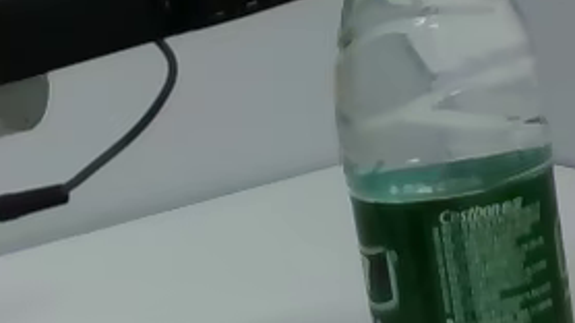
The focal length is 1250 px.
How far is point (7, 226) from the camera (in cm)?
82.2
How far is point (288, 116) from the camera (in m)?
0.89
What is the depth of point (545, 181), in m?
0.36
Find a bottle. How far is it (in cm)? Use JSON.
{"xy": [443, 127], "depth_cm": 34.8}
